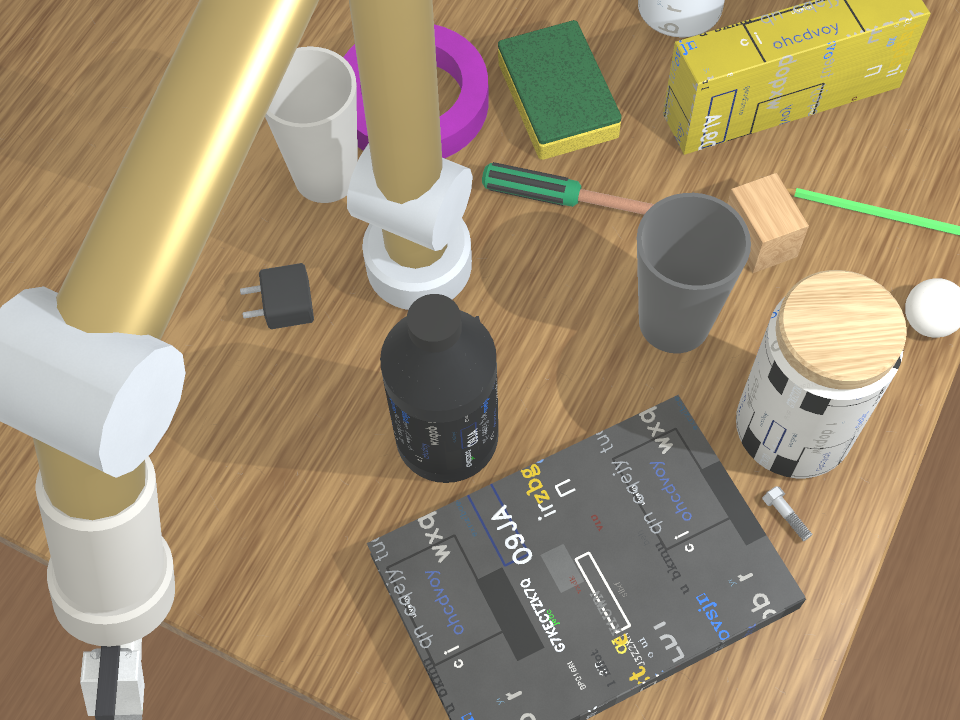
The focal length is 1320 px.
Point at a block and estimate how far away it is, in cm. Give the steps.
Location: (769, 221)
Opposite edges: (755, 181), (784, 261)
Apparent span = sqrt((784 - 755)^2 + (261 - 181)^2) = 85 px
Physical span ≈ 6.0 cm
Depth = focal length * physical span / apparent span = 1320 * 6.0 / 85 = 93.2 cm
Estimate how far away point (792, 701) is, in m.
0.791
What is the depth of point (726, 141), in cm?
97.2
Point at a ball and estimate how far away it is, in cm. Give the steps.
Location: (934, 307)
Opposite edges: (932, 279), (932, 336)
Apparent span = 336 - 279 = 57 px
Physical span ≈ 3.8 cm
Depth = focal length * physical span / apparent span = 1320 * 3.8 / 57 = 88.0 cm
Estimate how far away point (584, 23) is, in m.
1.026
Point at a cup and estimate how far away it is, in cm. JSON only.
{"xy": [323, 142], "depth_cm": 88.0}
